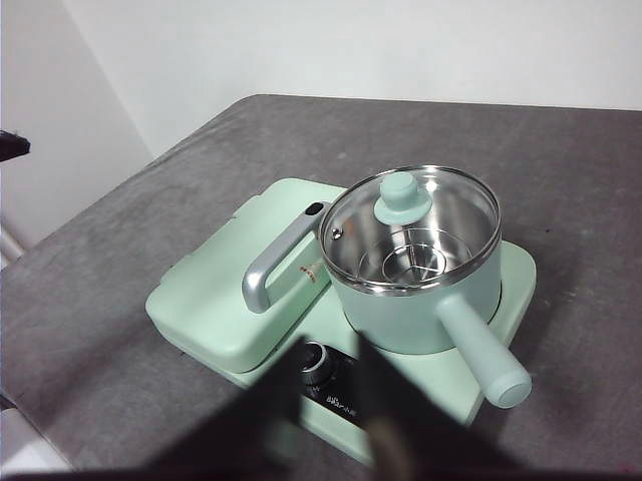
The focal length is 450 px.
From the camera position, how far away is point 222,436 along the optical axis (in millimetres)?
75

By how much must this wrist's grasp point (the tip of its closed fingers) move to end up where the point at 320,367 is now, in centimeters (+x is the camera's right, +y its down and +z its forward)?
(-0.8, 8.1, 26.7)

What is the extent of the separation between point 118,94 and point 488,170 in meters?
1.335

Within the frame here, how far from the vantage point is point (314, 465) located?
1.318ft

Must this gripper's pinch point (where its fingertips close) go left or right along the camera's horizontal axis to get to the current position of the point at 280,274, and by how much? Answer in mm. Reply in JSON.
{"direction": "left", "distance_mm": 50}

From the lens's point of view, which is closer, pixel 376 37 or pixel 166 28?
pixel 376 37

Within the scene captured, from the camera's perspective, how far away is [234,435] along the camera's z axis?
0.246 ft

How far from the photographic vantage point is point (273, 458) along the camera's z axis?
8.2 centimetres

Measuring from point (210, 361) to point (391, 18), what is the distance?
0.650m

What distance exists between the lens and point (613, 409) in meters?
0.370

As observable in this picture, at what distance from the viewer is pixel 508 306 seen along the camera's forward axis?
0.406 meters

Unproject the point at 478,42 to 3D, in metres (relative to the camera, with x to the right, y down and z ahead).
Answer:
(0.240, -0.316, 0.729)

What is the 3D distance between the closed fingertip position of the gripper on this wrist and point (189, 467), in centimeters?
6.0

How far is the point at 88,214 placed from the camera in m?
0.866

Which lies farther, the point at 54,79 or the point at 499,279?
the point at 54,79

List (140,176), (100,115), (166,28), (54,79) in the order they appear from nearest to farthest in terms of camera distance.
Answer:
(140,176) < (166,28) < (54,79) < (100,115)

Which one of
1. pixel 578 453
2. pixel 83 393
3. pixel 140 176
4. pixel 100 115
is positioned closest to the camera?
pixel 578 453

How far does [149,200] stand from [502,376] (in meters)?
0.727

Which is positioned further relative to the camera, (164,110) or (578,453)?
(164,110)

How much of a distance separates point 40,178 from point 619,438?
1.602 m

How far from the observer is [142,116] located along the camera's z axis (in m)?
1.525

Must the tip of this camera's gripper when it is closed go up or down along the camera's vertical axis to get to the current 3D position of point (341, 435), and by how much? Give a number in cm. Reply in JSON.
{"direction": "down", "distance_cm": 12.6}

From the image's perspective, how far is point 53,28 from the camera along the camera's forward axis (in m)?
1.342

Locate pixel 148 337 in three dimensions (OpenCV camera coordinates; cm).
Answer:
(-22.9, 12.5, 57.8)

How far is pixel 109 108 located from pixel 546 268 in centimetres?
150.3

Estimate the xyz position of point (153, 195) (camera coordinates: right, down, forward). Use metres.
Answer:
(-0.330, -0.082, 0.854)

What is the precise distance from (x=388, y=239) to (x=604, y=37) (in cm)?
47.6
